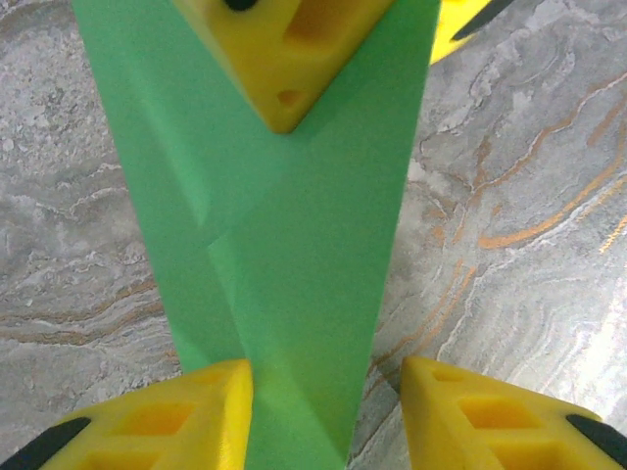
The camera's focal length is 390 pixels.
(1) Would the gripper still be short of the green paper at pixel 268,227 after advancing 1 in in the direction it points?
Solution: No.
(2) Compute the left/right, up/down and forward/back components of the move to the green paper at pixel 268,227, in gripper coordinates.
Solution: Left by 1.3 cm, then up by 3.4 cm, then forward by 1.4 cm.
